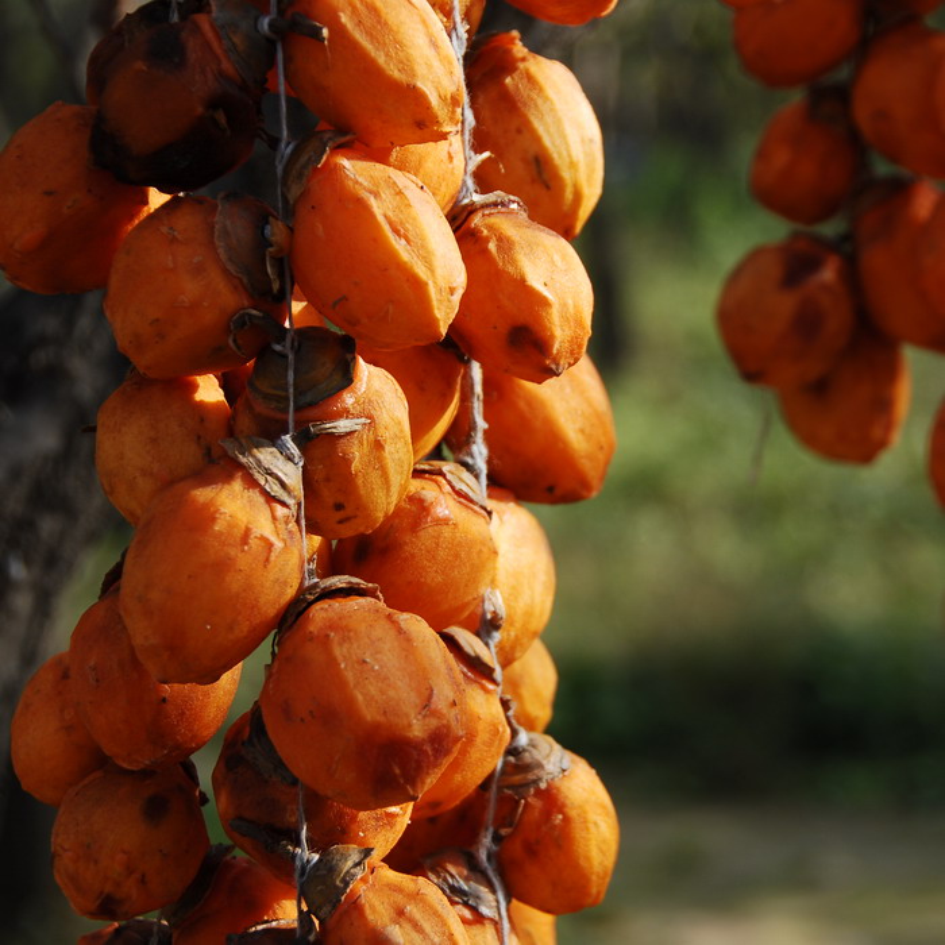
3D distance between point (347, 108) and the bruised persimmon at (208, 573): 14.8 cm.
depth at the bruised persimmon at (208, 573): 61.7 cm.
distance point (285, 724) to point (166, 527): 6.5 cm.
point (193, 431) depth: 65.6 cm.
point (285, 724) depth (from camera): 62.2 cm.
